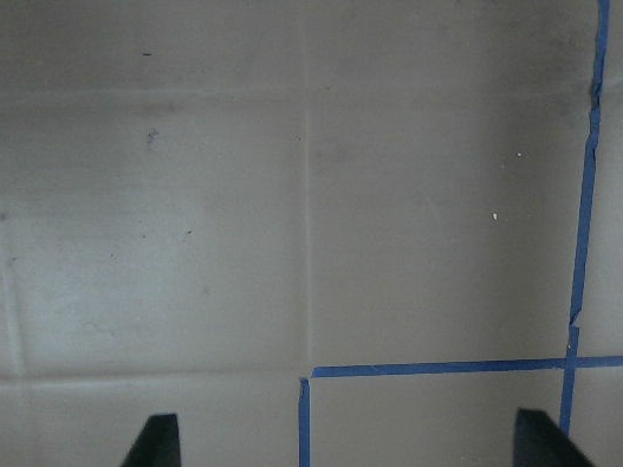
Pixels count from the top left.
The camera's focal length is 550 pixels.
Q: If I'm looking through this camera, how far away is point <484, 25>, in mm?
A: 407mm.
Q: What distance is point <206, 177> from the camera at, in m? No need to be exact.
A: 0.42m.
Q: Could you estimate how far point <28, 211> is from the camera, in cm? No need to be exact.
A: 42cm.
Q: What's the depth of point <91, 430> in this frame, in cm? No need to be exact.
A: 47cm.
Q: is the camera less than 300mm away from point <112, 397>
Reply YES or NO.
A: NO.
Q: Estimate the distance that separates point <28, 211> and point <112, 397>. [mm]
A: 169mm.
